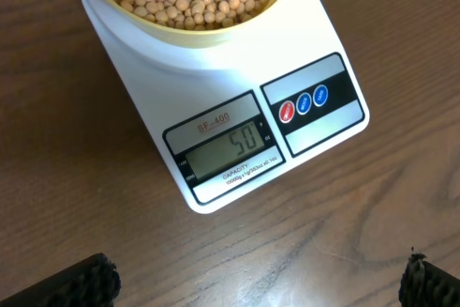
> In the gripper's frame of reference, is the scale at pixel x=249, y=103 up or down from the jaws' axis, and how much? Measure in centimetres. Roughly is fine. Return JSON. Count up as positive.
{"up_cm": 2}
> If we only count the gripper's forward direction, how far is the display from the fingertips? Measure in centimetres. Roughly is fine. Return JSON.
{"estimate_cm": 12}
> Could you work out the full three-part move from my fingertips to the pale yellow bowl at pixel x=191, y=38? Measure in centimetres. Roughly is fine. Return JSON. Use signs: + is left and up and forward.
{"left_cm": 4, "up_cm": 6, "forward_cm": 11}
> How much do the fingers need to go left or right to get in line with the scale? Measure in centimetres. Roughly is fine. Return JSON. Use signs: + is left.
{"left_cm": 1}
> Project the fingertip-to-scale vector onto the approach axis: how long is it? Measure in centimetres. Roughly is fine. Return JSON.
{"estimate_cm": 14}
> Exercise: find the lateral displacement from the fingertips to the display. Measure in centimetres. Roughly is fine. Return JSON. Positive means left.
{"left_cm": 3}
